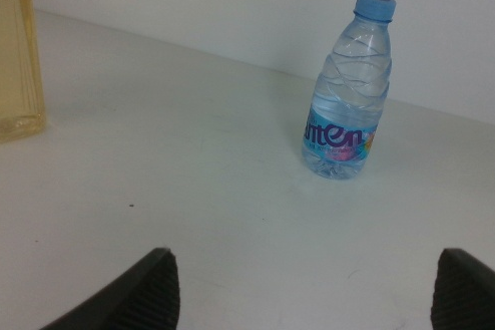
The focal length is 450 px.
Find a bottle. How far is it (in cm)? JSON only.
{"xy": [351, 88], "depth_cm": 38.0}
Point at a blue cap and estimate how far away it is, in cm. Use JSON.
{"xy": [376, 5], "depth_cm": 35.4}
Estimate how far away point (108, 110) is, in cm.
46.3
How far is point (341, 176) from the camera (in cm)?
42.9
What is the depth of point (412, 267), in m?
0.350
